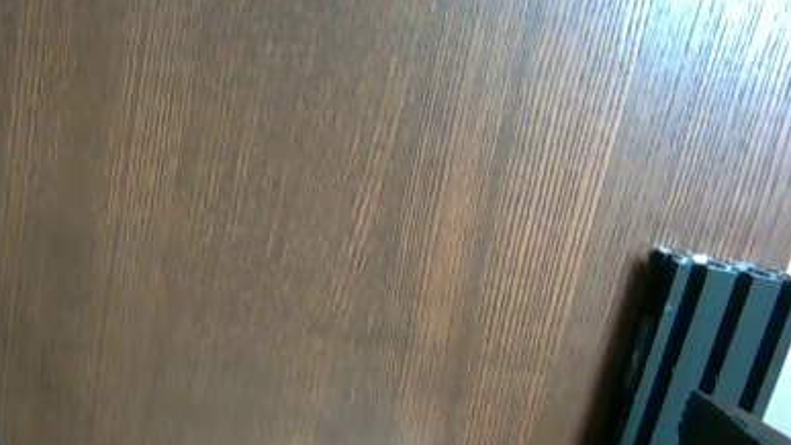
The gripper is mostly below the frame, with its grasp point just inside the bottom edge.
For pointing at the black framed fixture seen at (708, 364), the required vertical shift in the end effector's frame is down.
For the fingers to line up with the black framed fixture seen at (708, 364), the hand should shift 177 mm right.
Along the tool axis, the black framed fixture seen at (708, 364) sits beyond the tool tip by 168 mm.
